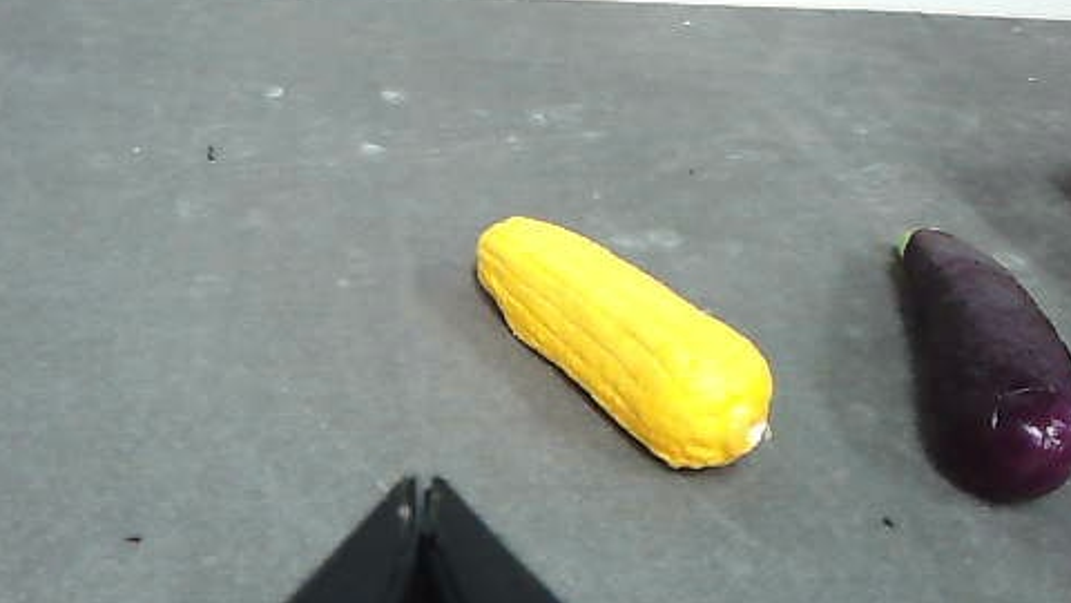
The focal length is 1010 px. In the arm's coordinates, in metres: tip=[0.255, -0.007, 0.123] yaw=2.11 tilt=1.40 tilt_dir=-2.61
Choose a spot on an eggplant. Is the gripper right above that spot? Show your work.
Eggplant: pixel (996, 362)
Spot straight below the gripper: below the picture
Gap right in the picture: about 0.185 m
Gap up in the picture: about 0.165 m
Picture right, in the arm's axes = (cos(yaw), sin(yaw)) = (cos(2.11), sin(2.11)) = (-0.513, 0.858)
Picture up, in the arm's axes = (-sin(yaw), cos(yaw)) = (-0.858, -0.513)
Move = gap right * picture right + gap up * picture up = 0.185 * (-0.513, 0.858) + 0.165 * (-0.858, -0.513) = (-0.236, 0.074) m
New position = tip + move = (0.255, -0.007) + (-0.236, 0.074) = (0.019, 0.067) m
Distance to move = sqrt((-0.236)^2 + 0.074^2) = 0.247 m
Lined up (within 0.02 m)? 0.247 >= 0.02, so no
